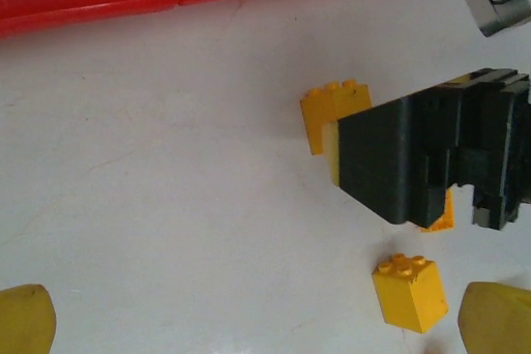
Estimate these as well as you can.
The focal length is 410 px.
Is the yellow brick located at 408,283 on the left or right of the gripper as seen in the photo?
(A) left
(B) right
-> B
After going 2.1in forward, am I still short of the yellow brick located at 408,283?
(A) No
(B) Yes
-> B
